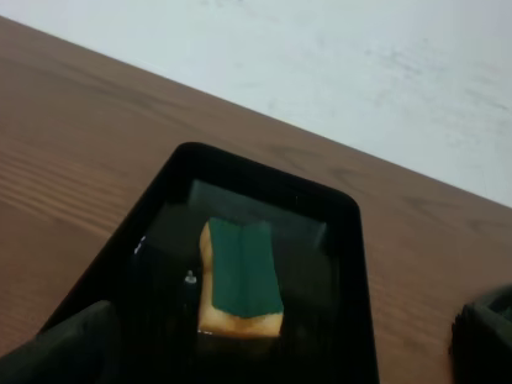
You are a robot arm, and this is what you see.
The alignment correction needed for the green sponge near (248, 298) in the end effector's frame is 26 millimetres to the left and 122 millimetres down.
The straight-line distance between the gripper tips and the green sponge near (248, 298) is 190 millimetres.
